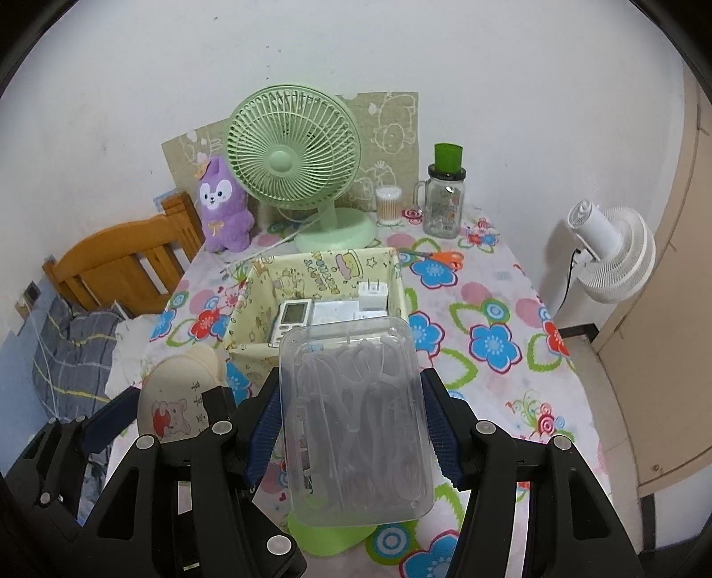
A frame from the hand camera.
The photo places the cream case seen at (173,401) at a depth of 11.7 cm.
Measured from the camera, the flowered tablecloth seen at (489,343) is 34.9 cm away.
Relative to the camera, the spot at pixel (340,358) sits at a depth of 11.9 cm.
